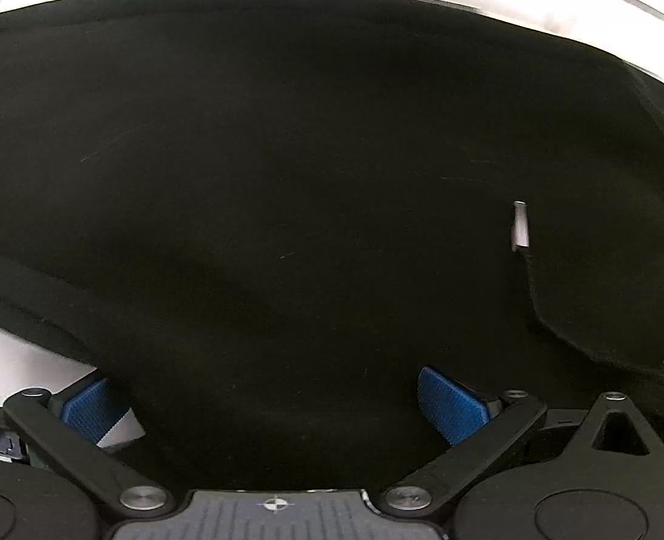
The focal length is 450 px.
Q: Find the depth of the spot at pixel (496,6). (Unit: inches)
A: 12.9
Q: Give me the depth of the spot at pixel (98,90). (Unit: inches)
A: 7.0
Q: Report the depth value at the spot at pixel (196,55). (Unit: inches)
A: 7.2
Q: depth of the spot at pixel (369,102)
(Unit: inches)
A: 7.2
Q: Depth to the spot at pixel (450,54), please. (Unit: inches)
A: 7.3
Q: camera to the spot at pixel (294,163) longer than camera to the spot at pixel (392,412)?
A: yes
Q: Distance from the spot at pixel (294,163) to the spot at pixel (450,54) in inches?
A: 3.6
